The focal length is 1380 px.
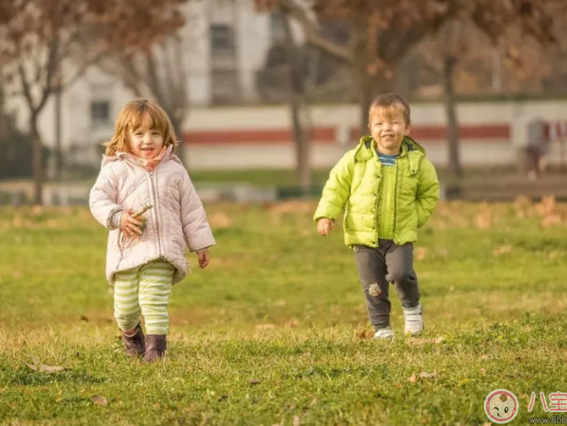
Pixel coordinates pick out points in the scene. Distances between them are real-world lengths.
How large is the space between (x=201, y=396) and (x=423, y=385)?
1065 millimetres

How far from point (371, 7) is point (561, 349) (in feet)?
55.7

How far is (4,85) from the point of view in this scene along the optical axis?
4762 cm

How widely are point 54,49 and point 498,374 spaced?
25.0 m

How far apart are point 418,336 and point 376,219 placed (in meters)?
0.83

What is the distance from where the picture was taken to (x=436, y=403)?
245 inches

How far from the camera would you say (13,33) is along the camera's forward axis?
1179 inches

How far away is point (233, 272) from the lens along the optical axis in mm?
15620

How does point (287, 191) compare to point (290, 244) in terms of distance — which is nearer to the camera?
point (290, 244)

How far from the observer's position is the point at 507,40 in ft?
110

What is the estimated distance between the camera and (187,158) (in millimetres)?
56338

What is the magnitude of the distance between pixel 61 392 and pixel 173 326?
4.52 metres

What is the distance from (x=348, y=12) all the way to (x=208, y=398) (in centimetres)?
1870

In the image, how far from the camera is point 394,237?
8.97m

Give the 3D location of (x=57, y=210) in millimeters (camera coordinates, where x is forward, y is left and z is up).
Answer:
(25506, 4173, 43)

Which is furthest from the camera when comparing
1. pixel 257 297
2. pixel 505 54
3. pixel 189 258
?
pixel 505 54

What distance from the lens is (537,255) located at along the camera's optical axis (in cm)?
1555

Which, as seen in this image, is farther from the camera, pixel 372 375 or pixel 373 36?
pixel 373 36

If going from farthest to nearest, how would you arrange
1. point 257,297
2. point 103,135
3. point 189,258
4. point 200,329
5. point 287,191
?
1. point 103,135
2. point 287,191
3. point 189,258
4. point 257,297
5. point 200,329

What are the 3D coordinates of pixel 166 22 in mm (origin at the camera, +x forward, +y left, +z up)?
(26338, 2227, 3638)

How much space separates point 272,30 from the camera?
6462 cm

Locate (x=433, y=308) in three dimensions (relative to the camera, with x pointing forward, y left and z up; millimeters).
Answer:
(12108, -1315, -838)

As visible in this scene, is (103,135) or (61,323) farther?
(103,135)
